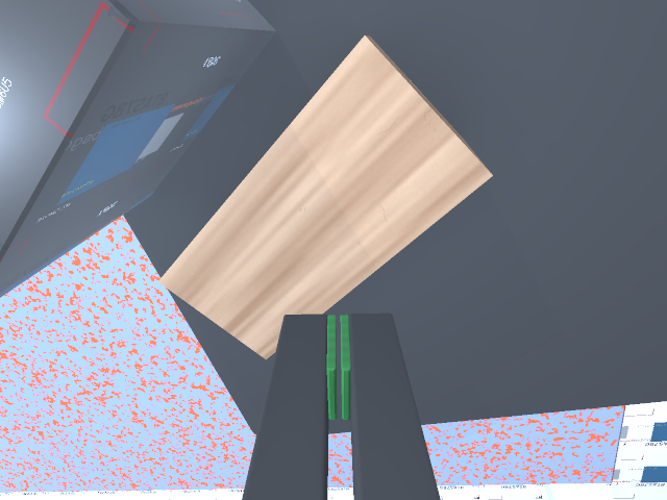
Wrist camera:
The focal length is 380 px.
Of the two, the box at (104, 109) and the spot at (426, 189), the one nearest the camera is the box at (104, 109).
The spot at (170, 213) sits 7.2 inches from the camera.
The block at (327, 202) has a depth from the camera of 4.7 inches.
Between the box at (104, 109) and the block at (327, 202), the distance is 2.5 inches.
